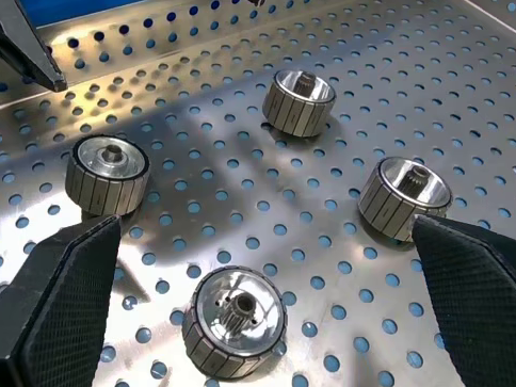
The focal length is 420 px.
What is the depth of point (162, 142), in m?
0.228
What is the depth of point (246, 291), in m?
0.150
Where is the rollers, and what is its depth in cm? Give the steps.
Pixel: (235, 322)
Edge pixels: (196, 366), (266, 278)
Size in the image = sqrt((266 - 196)^2 + (366 - 278)^2) = 112 px
Physical size ≈ 4.2 cm
Distance = focal length * physical size / size in the image = 420 * 4.2 / 112 = 15.8 cm
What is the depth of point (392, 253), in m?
0.194
